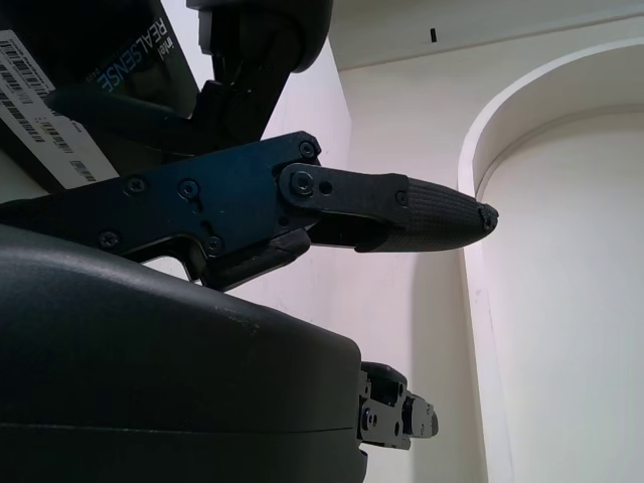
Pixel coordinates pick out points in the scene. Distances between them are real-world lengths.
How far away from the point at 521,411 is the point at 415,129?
0.907 metres

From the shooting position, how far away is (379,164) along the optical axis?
1264 mm

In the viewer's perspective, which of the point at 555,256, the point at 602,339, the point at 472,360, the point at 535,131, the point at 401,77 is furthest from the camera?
the point at 401,77

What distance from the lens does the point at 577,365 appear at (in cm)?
75.4

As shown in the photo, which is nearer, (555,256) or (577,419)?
(577,419)

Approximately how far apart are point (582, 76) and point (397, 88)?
630mm

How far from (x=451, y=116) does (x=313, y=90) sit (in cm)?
78.8

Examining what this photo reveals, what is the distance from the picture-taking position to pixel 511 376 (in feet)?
2.555

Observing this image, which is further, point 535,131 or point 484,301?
point 535,131

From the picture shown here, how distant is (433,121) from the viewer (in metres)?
1.317

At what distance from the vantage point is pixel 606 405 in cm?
70.4

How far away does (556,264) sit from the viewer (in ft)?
2.901

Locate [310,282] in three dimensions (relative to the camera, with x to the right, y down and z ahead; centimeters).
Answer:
(-3.1, 6.2, 62.2)

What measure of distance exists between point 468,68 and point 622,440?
1.233 metres

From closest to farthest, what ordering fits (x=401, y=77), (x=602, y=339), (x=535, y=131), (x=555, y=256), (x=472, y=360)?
(x=472, y=360)
(x=602, y=339)
(x=555, y=256)
(x=535, y=131)
(x=401, y=77)

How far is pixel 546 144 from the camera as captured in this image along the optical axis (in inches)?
42.71

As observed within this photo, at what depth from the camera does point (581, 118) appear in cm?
109.3

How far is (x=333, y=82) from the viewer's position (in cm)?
78.8

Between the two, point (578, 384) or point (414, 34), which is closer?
point (578, 384)

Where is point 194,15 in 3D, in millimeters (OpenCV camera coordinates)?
(-121, -204, 352)

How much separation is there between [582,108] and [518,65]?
14.98 inches

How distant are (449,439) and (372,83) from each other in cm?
126.9

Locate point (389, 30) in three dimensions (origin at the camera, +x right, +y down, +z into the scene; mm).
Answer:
(255, -903, 1677)
